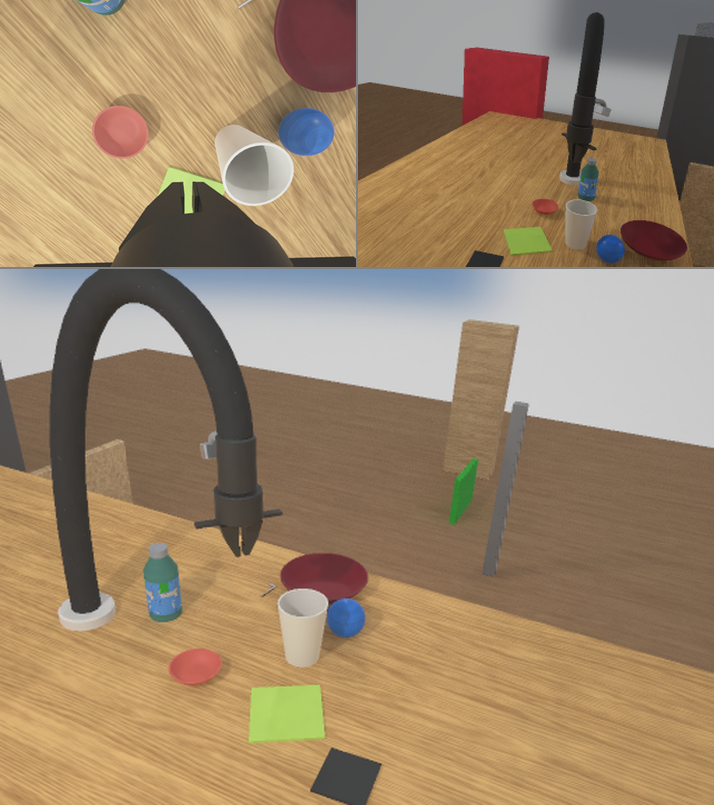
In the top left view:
The remaining forward travel before the fingers are even with the ball is 0.130 meters.
The left/right displacement of the bowl at (120, 132) relative to the tool tip is 0.087 meters to the left.
Projected onto the approach axis, the distance from the fingertips to the bowl at (120, 132) comes to 0.189 meters.
In this image, the ball sits on the gripper's right.
The cup is located 0.191 meters from the end effector's fingertips.
